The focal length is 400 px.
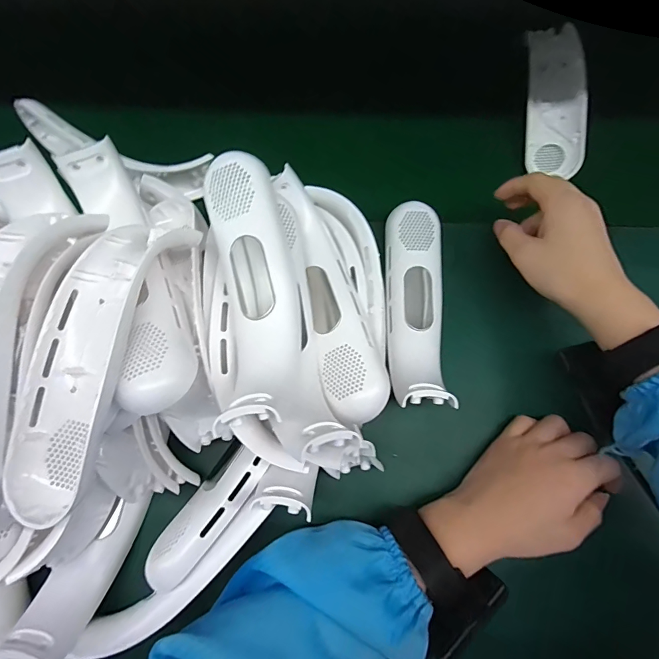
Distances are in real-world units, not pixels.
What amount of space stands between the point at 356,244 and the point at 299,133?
0.661ft

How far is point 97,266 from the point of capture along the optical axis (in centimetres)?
25.7

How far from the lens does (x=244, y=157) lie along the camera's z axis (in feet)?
0.948

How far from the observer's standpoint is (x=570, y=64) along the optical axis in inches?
16.57

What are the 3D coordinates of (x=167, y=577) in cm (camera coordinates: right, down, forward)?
(-11.1, 16.9, 27.6)

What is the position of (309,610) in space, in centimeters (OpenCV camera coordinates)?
(-1.3, 18.0, 26.0)

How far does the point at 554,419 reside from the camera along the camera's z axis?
0.337m

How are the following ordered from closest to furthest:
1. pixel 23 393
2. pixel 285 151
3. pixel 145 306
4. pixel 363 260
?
pixel 23 393 → pixel 145 306 → pixel 363 260 → pixel 285 151

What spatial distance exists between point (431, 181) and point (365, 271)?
0.732 feet

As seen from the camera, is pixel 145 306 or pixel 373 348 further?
pixel 373 348

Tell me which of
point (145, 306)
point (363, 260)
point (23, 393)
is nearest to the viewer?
point (23, 393)

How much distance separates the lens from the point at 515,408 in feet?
1.138

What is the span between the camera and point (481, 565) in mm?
286

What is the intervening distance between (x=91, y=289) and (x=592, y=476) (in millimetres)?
363

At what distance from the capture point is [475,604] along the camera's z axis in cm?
28.2

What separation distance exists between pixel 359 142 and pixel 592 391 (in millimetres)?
362

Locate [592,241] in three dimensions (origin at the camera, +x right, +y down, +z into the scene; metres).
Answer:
(0.190, -0.064, 0.293)

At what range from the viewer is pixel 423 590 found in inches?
10.60

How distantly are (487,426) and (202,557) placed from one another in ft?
0.811

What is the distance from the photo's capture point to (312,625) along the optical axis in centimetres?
25.4

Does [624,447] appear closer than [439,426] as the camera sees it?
Yes

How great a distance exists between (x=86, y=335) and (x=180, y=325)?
0.178ft

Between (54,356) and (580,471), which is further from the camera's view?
(580,471)
